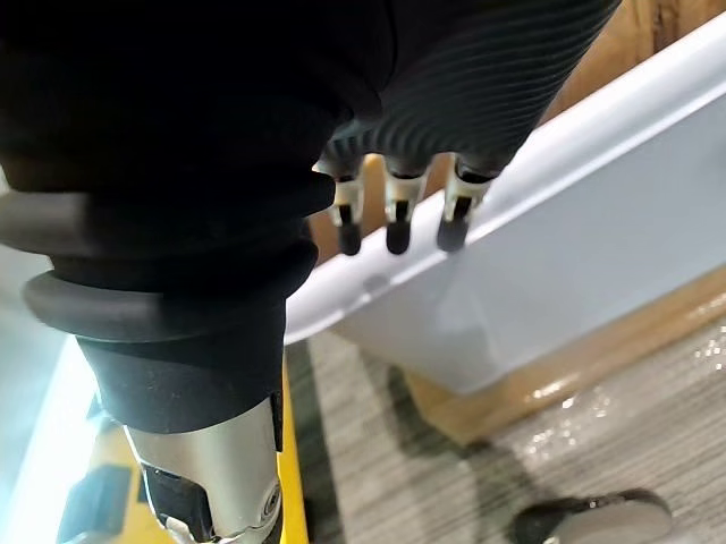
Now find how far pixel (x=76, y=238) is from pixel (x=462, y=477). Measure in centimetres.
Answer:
Close to 60.5cm.
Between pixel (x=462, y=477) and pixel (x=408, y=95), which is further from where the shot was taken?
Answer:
Pixel (x=462, y=477), by depth.
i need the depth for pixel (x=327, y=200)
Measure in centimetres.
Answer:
6.9cm.
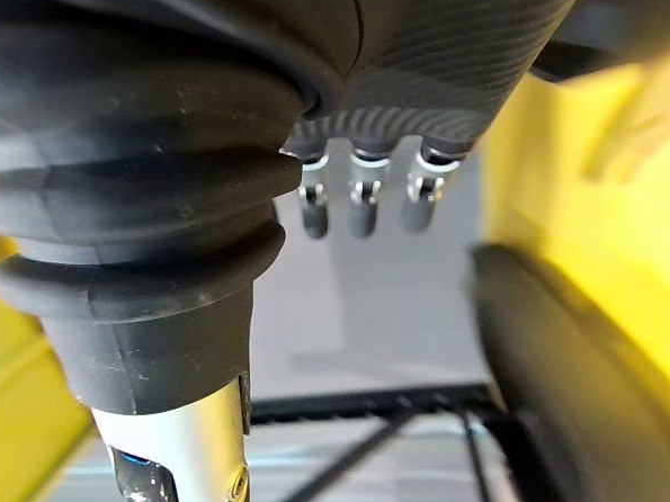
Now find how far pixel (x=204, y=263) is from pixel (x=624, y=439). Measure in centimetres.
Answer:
Close to 18.2cm.
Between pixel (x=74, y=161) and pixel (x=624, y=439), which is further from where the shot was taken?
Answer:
Pixel (x=624, y=439), by depth.
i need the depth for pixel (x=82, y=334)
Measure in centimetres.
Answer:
6.1cm.
